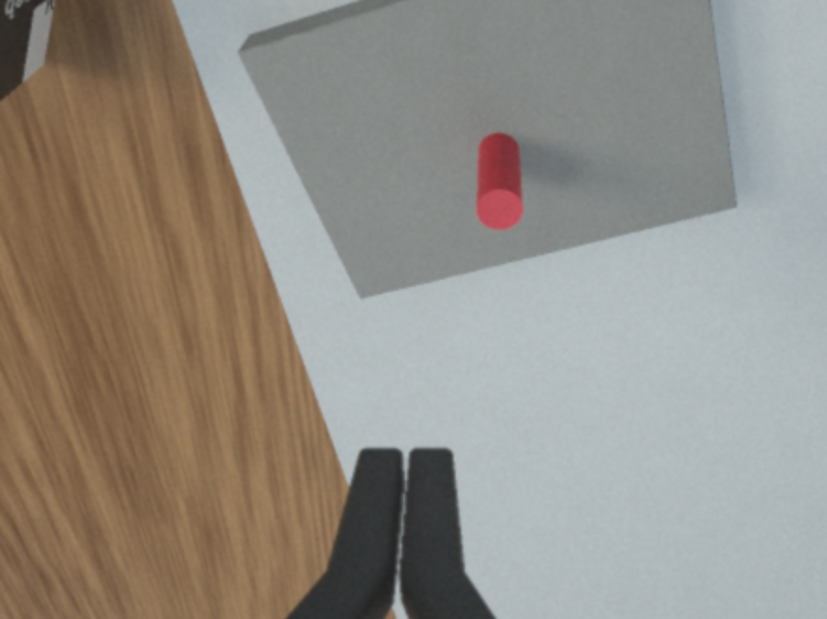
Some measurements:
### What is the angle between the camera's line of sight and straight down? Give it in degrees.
38 degrees

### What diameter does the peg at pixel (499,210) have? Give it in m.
0.012 m

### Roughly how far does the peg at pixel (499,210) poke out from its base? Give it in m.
0.033 m

